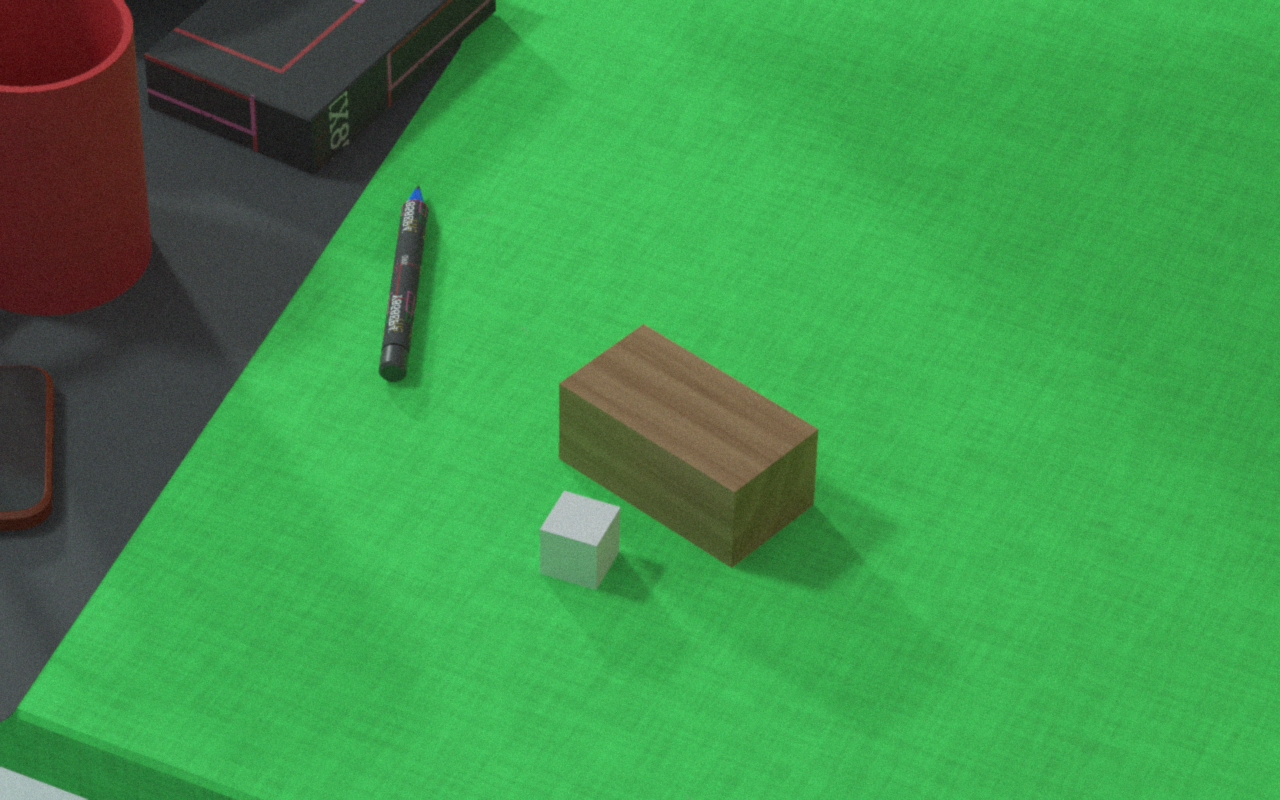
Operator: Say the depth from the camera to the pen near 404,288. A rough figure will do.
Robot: About 136 cm from the camera.
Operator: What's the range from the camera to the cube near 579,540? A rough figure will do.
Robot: Close to 126 cm.
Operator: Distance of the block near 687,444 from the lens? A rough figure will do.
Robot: Close to 127 cm.
